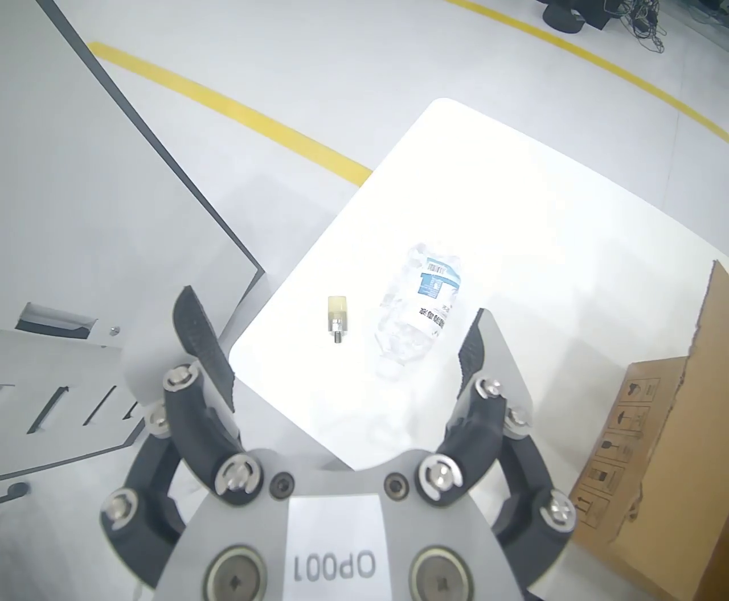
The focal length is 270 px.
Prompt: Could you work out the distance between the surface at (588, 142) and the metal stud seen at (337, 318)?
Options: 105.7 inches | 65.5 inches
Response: 65.5 inches

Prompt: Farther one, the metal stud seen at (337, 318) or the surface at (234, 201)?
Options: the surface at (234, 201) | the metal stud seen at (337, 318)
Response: the surface at (234, 201)

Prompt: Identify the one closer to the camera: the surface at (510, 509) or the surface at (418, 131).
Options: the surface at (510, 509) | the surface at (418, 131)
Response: the surface at (510, 509)

